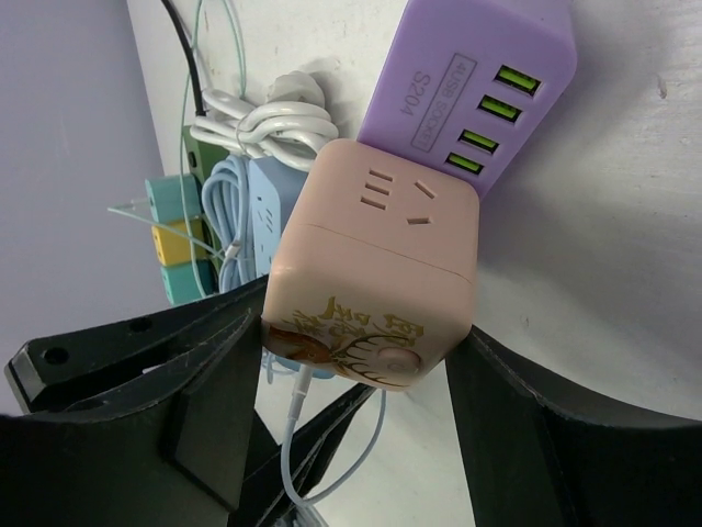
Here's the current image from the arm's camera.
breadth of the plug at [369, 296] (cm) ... 5.5
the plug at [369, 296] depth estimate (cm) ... 11.4
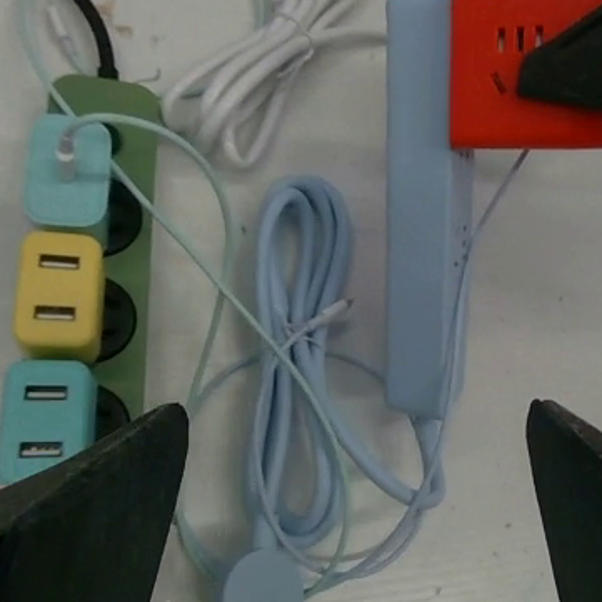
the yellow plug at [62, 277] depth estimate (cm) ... 21.8
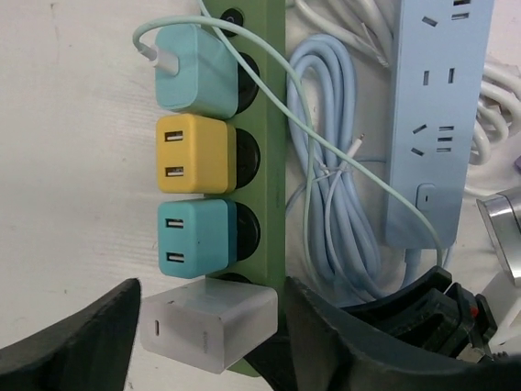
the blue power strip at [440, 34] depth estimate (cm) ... 18.6
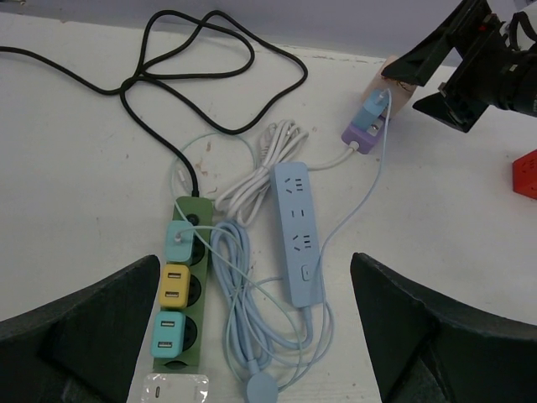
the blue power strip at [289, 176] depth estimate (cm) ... 40.4
